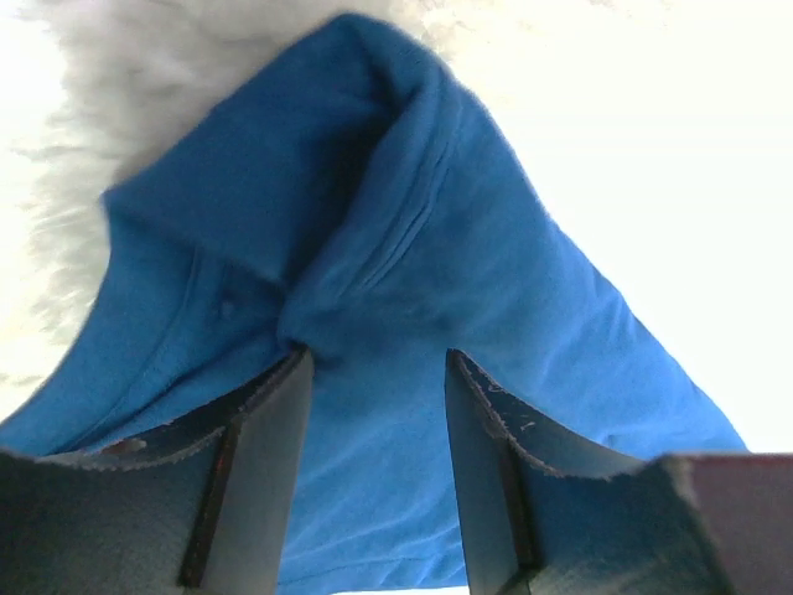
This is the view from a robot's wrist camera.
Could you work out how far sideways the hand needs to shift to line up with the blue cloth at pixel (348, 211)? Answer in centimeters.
0.5 left
